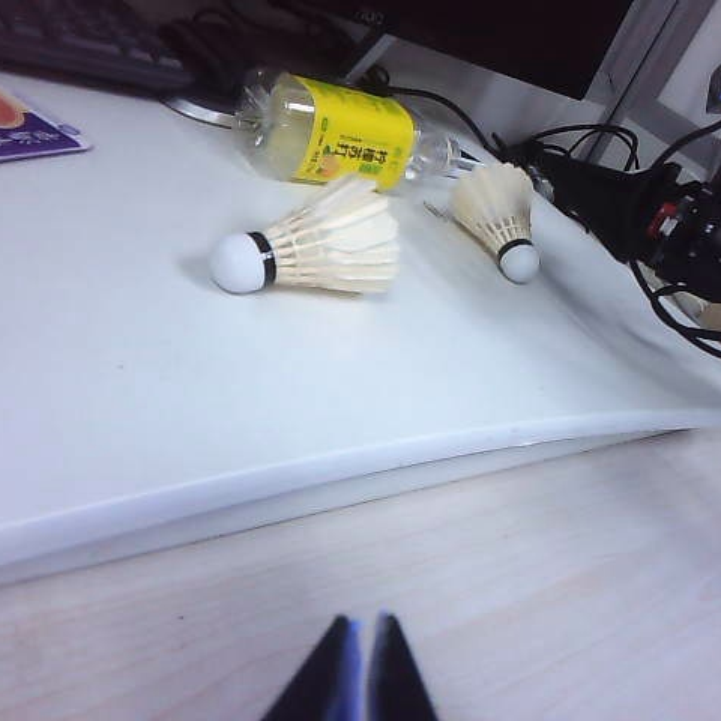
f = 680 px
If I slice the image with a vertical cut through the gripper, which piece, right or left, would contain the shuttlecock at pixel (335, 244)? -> left
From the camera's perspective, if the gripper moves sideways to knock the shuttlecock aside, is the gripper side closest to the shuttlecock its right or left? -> left
